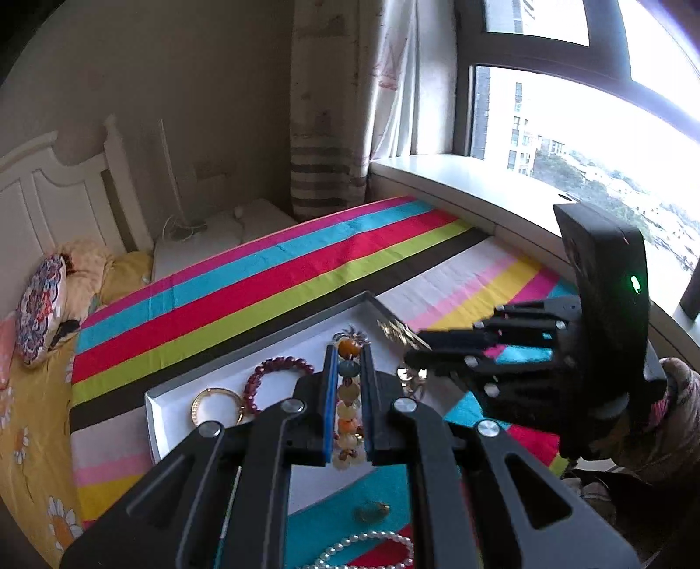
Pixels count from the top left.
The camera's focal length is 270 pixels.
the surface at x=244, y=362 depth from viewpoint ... 0.274 m
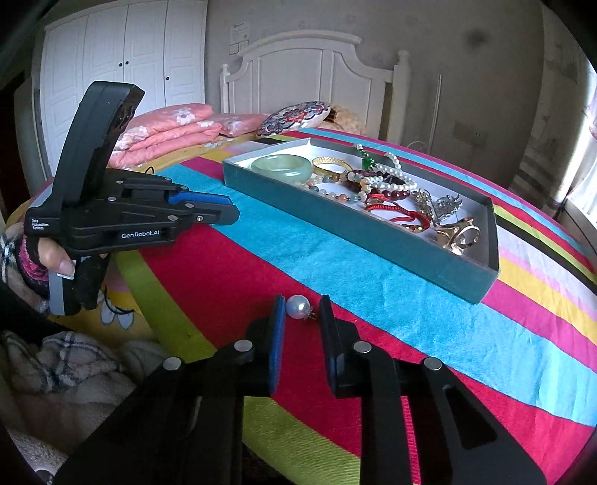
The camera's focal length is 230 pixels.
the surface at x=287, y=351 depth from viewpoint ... 0.111 m
